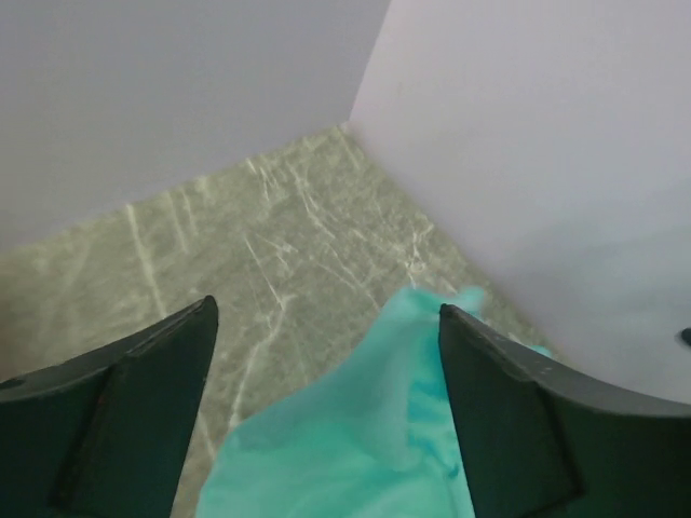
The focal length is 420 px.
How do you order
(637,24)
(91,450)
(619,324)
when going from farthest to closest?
(619,324) > (637,24) > (91,450)

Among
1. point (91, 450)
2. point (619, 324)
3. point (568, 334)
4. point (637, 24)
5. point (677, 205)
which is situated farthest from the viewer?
point (568, 334)

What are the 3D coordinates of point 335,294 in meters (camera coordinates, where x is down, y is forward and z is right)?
(0.038, 0.494, -0.010)

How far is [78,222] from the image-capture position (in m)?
0.447

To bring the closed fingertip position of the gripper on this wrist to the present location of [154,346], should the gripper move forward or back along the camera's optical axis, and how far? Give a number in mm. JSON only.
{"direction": "back", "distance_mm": 48}

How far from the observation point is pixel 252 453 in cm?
36.9

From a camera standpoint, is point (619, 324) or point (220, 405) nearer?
point (220, 405)

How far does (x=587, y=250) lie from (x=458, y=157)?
196mm

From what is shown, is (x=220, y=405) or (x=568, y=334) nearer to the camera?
(x=220, y=405)

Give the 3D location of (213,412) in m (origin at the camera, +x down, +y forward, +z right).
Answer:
(0.140, 0.389, -0.121)

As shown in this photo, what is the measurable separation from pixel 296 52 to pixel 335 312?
301mm

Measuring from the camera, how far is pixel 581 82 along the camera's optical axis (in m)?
0.416

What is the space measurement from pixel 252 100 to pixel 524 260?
15.64 inches

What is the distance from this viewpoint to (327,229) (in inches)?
21.27

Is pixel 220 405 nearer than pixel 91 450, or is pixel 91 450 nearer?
pixel 91 450

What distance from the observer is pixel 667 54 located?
36.1 centimetres

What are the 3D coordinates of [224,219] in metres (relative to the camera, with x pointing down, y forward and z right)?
(-0.050, 0.503, -0.143)

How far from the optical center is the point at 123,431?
0.088 m

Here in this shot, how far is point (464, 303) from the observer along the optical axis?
0.542 meters

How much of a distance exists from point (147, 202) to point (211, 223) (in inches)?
2.99

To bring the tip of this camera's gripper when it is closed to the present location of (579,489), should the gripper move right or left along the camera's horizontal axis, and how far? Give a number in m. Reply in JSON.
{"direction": "right", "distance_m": 0.041}

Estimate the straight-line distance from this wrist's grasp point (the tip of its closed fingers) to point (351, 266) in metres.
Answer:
0.372

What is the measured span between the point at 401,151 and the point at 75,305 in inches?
17.94

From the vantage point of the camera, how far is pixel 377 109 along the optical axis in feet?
2.035

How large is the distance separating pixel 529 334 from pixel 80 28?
56.5cm

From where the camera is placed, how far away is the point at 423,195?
0.621 metres

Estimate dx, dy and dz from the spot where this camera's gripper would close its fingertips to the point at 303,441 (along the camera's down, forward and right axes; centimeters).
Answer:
(14.8, 23.8, -3.1)
